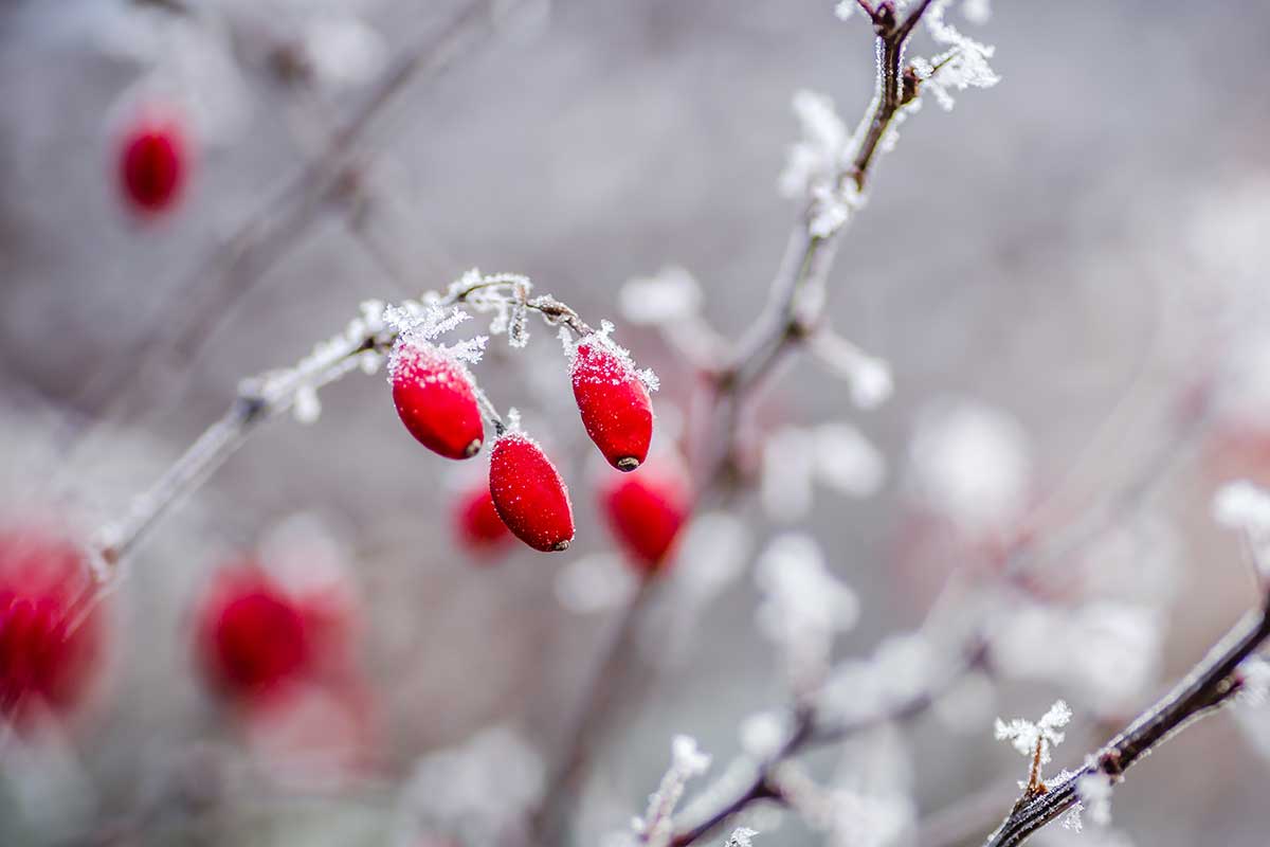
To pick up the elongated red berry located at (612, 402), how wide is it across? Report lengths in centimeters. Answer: 0.5 cm
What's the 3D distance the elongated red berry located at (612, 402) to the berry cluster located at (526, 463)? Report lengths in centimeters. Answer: It comes to 0.8 cm.
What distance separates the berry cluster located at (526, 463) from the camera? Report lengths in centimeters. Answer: Estimated at 10.1 cm.
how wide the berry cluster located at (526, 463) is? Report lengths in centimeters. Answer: Probably around 2.4 cm.
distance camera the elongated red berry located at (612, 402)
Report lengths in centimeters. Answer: The elongated red berry located at (612, 402) sits about 9.9 cm away.
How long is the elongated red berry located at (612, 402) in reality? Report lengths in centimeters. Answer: About 1.0 cm.
